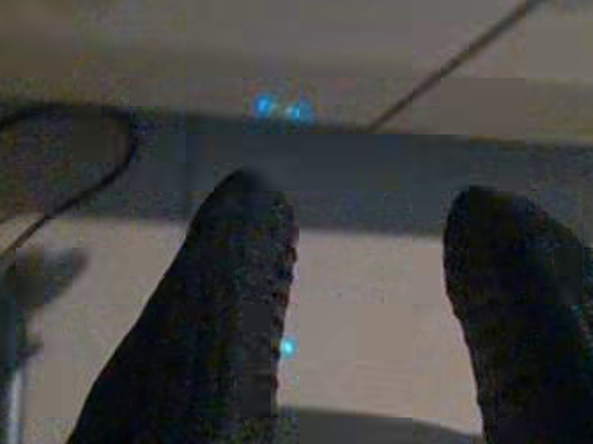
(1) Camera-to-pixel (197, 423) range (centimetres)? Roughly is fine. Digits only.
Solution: 6
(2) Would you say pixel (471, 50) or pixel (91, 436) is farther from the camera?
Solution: pixel (471, 50)
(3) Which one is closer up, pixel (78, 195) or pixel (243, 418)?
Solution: pixel (243, 418)
